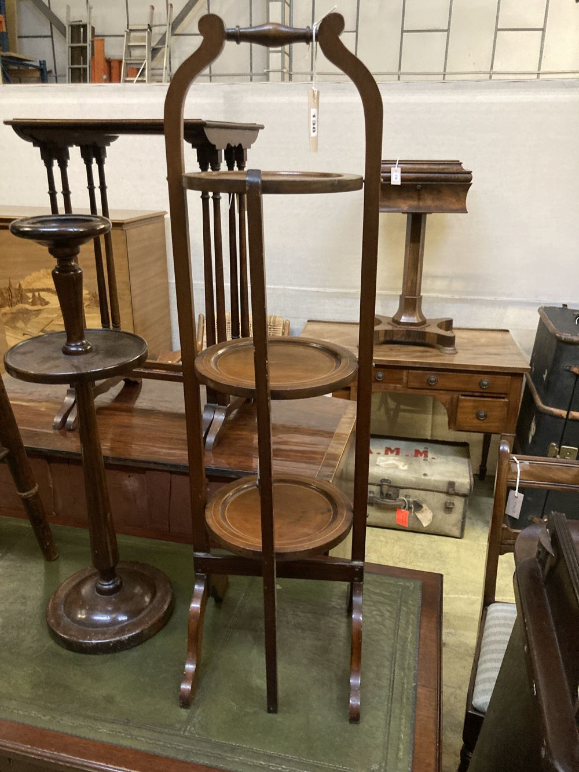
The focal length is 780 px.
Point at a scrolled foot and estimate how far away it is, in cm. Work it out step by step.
Position in the image: (194, 641)
Opposite edges: (185, 706), (202, 574)
Size in the image = √((202 − 185)² + (706 − 574)²) = 133 px
Physical size ≈ 18.7 cm
Depth = focal length × physical size / size in the image = 780 × 18.7 / 133 = 109.7 cm
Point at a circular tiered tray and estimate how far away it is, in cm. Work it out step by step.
Position in the image: (274, 182)
Opposite edges: (183, 180), (362, 182)
Size in the image = √((362 − 183)² + (182 − 180)²) = 179 px
Physical size ≈ 20.4 cm
Depth = focal length × physical size / size in the image = 780 × 20.4 / 179 = 88.9 cm
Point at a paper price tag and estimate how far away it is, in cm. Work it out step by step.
Position in the image: (314, 117)
Opposite edges: (314, 88), (314, 152)
Size in the image = 152 − 88 = 64 px
Physical size ≈ 8.3 cm
Depth = focal length × physical size / size in the image = 780 × 8.3 / 64 = 101.2 cm
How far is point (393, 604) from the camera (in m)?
1.259
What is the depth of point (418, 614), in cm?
123.5
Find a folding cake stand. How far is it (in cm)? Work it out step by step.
Position in the image: (272, 370)
Opposite edges: (272, 24), (272, 710)
Size in the image = 710 − 24 = 686 px
Physical size ≈ 88.8 cm
Depth = focal length × physical size / size in the image = 780 × 88.8 / 686 = 101.0 cm
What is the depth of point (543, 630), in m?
0.863
